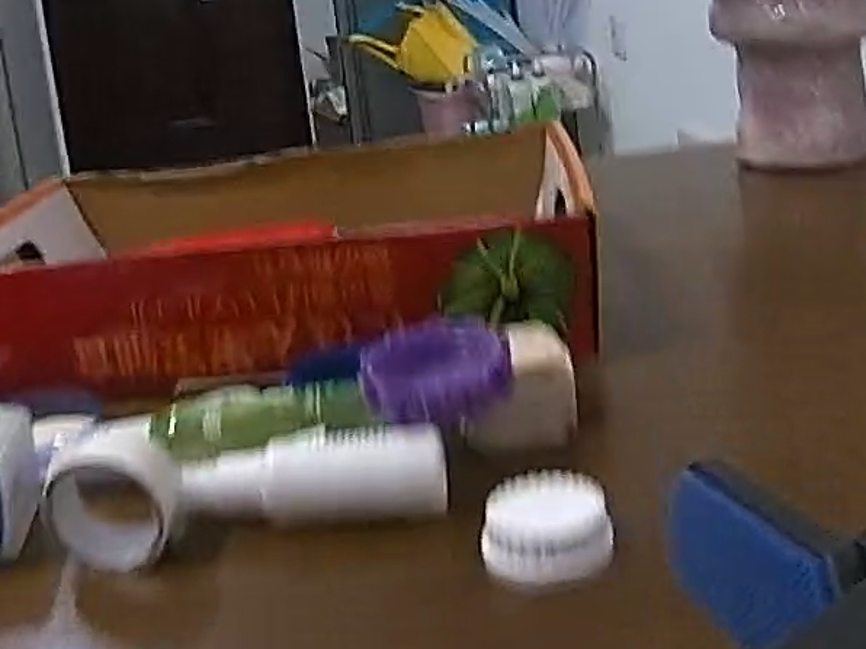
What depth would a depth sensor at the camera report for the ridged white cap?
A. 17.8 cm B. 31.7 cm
B
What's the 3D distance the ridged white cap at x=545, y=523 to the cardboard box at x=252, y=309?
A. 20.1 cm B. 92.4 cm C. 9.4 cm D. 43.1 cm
A
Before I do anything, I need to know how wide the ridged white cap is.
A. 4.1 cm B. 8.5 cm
A
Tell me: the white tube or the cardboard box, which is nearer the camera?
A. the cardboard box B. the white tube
B
